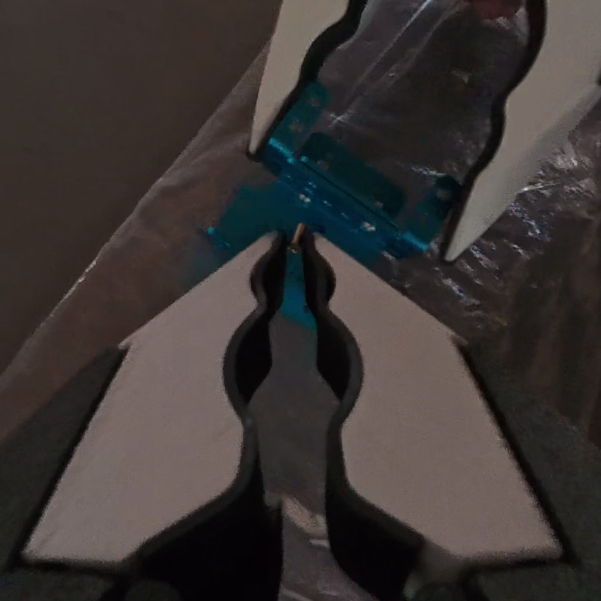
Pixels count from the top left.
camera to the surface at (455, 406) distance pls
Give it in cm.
about 8.4 cm
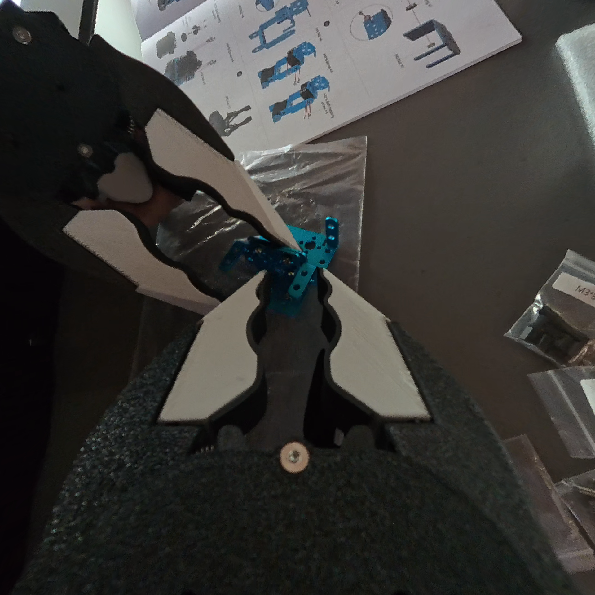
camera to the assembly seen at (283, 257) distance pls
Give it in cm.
about 15.6 cm
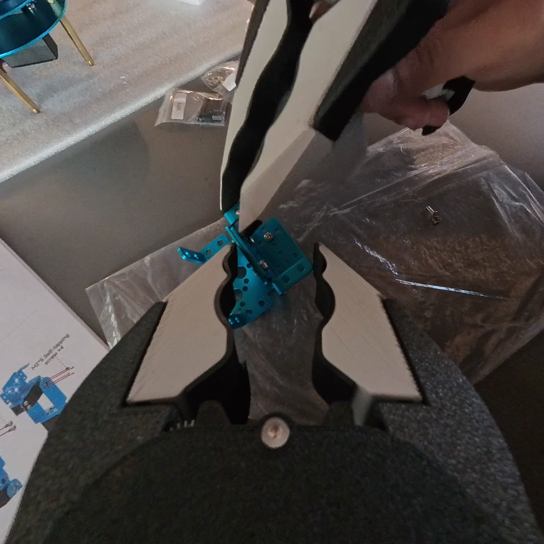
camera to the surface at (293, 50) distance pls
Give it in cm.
about 11.1 cm
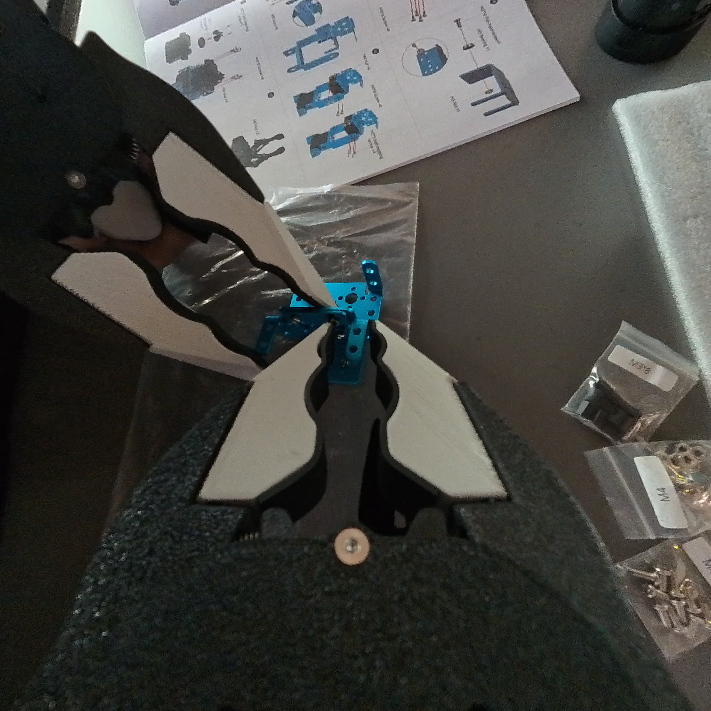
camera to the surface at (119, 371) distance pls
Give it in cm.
about 20.6 cm
